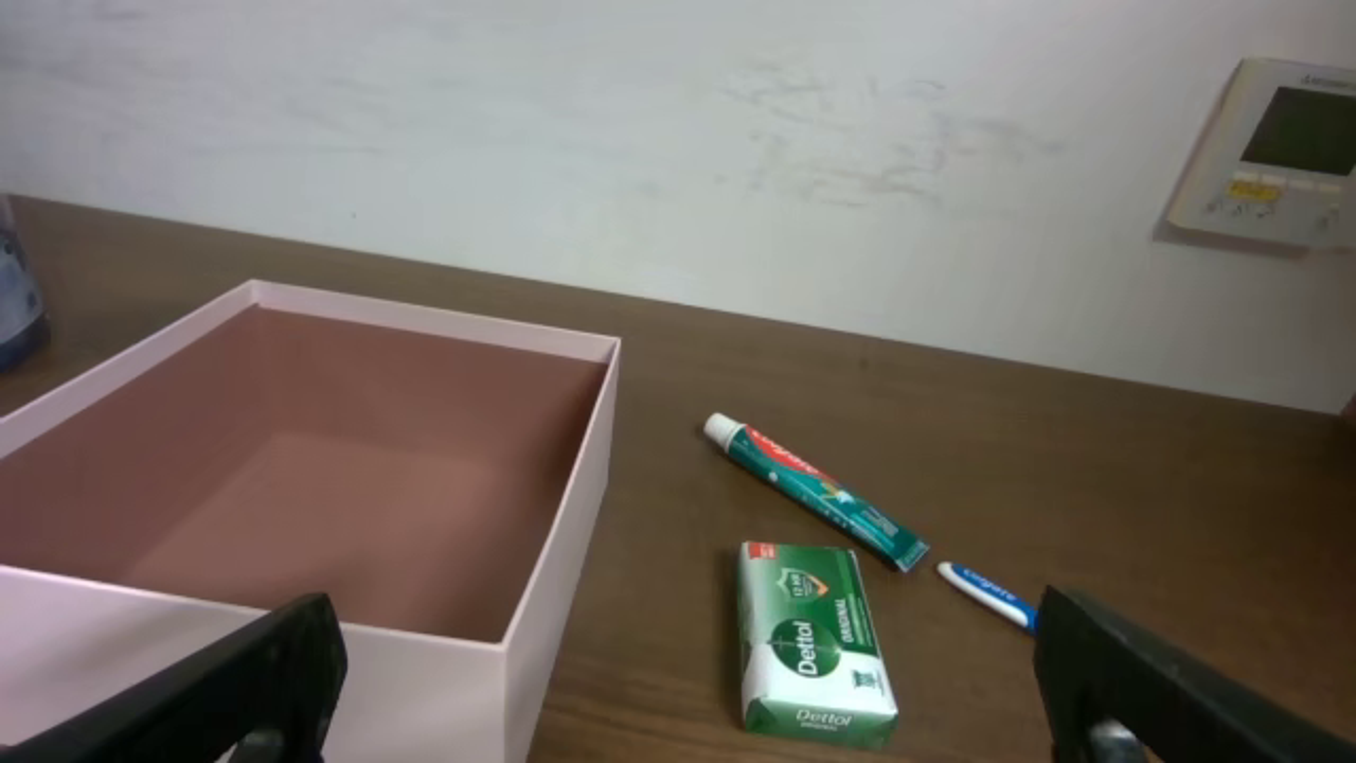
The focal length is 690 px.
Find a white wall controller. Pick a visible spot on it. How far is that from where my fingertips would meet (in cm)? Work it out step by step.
Where the fingertips would meet: at (670, 631), depth ≈ 9.5 cm
White wall controller: at (1268, 183), depth ≈ 51.2 cm
Forward = object depth − fingertip depth = 51.2 − 9.5 = 41.7 cm
Right of the fingertips ≈ 44.9 cm
Down from the fingertips ≈ -18.2 cm
Straight-line distance = √(forward² + right² + down²) = √(41.7² + 44.9² + (-18.2)²) = 63.9 cm
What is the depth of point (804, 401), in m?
0.504
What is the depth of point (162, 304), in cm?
50.2
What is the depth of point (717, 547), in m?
0.357
